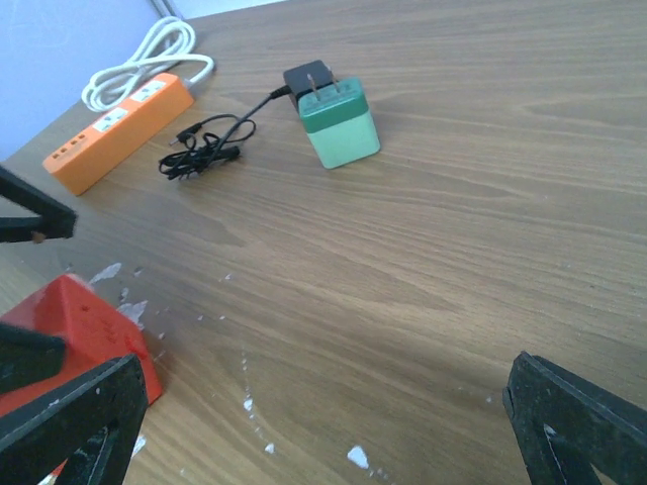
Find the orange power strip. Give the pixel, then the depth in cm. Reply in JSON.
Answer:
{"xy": [117, 130], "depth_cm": 38.8}

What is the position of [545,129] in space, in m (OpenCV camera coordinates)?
(0.124, -0.064, 0.220)

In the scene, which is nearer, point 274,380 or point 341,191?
point 274,380

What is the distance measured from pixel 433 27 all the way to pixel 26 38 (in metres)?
0.601

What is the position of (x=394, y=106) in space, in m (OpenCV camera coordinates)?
(0.051, -0.100, 0.287)

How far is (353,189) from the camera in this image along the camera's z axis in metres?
0.247

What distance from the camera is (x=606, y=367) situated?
13.9 centimetres

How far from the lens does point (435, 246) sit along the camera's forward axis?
0.198m

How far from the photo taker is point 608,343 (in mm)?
144

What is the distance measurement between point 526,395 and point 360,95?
0.189m

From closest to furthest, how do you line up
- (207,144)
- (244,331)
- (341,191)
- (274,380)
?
(274,380) < (244,331) < (341,191) < (207,144)

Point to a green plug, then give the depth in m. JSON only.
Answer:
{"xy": [341, 126], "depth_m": 0.242}

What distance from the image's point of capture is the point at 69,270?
0.309 m

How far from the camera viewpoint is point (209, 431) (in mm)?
179

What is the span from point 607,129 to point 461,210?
0.286 ft

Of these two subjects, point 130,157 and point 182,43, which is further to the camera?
point 182,43

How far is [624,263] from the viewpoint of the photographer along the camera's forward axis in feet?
0.522

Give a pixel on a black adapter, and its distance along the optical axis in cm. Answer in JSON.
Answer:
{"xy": [306, 79], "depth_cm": 30.2}

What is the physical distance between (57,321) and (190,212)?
5.46 inches

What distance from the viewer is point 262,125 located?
1.121 feet
